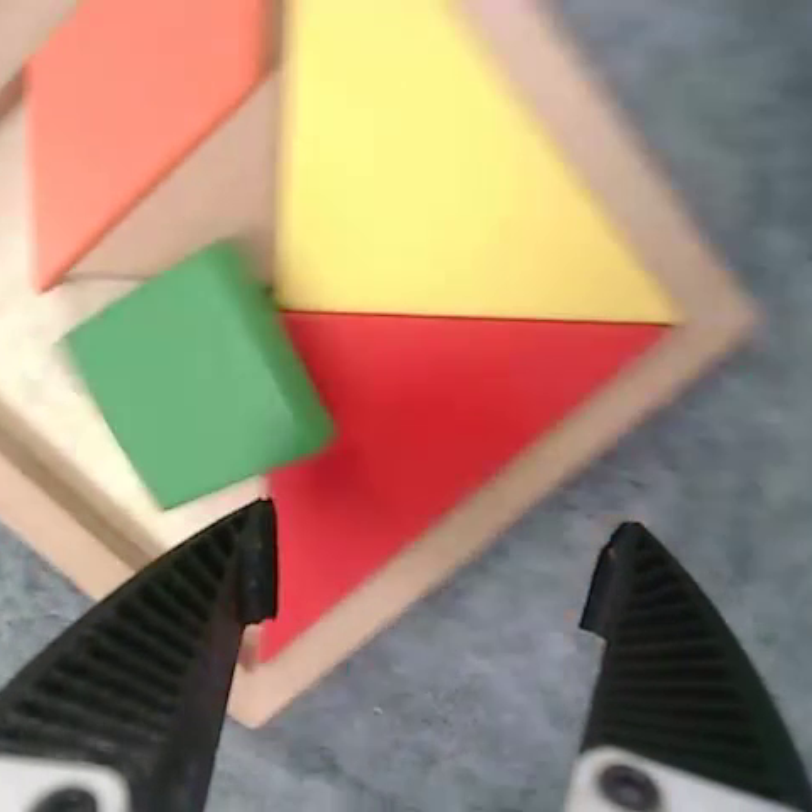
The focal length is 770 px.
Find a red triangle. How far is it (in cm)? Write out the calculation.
Pixel: (433, 401)
Endpoints: (316, 313), (466, 495)
Size in the image = √((466 − 316)² + (495 − 313)²) = 236 px
Actual size ≈ 4.4 cm
Depth = focal length × actual size / size in the image = 770 × 4.4 / 236 = 14.4 cm
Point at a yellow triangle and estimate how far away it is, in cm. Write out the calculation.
Pixel: (430, 202)
Endpoints: (474, 314), (483, 49)
Size in the image = √((483 − 474)² + (314 − 49)²) = 265 px
Actual size ≈ 4.2 cm
Depth = focal length × actual size / size in the image = 770 × 4.2 / 265 = 12.2 cm
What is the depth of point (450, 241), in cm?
12.9
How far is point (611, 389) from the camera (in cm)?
13.7
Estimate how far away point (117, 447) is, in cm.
14.3
